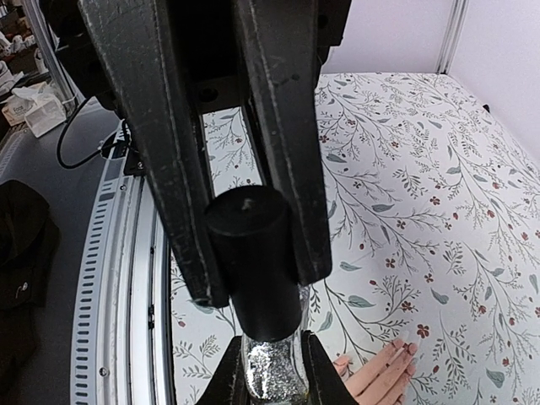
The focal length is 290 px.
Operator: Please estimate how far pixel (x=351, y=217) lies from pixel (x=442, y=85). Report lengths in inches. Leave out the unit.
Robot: 20.2
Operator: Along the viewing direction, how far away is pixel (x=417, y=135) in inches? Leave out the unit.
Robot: 18.6
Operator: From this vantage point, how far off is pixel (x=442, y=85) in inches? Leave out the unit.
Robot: 23.7
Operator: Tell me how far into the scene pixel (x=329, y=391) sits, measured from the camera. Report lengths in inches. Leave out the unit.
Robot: 2.3
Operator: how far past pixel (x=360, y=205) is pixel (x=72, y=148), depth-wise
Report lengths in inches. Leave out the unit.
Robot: 4.4
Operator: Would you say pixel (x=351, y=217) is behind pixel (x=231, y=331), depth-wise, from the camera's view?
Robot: yes
